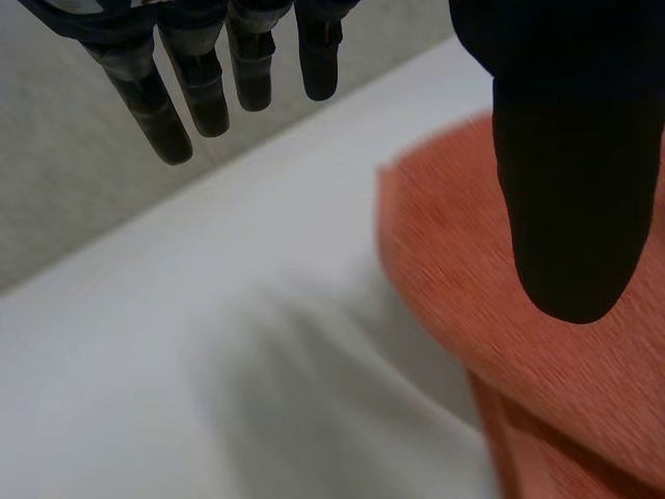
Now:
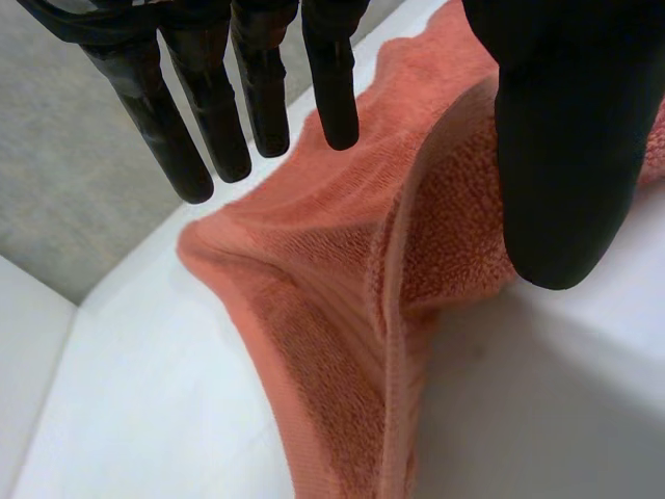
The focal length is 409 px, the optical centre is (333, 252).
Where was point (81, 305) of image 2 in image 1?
out of view
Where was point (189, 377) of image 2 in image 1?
out of view
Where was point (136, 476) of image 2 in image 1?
out of view
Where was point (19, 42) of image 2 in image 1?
out of view
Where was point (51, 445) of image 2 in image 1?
out of view
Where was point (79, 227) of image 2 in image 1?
out of view
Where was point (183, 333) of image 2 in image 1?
out of view
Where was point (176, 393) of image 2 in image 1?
out of view
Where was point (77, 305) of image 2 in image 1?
out of view
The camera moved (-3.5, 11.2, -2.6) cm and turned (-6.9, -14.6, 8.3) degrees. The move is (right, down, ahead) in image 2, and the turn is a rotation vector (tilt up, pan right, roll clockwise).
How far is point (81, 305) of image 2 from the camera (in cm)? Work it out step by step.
Same point in image 1: out of view, so can't triangulate
Depth by eye ~ 61.9 cm
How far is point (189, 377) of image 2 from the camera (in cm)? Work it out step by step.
Same point in image 1: out of view, so can't triangulate
Depth by eye ~ 27.0 cm
